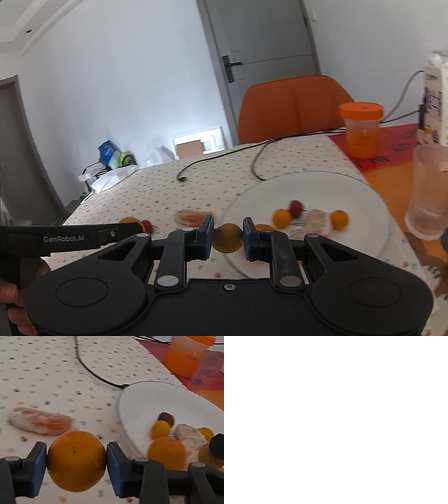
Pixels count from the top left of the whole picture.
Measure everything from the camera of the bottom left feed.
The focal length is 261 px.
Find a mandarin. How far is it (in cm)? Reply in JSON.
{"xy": [77, 460], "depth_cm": 13.1}
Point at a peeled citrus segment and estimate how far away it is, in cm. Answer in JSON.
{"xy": [43, 420], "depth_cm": 27.4}
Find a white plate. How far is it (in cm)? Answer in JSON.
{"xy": [169, 397], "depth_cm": 37.5}
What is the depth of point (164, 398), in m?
0.372
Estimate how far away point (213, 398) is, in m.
0.495
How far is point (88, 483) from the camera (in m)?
0.132
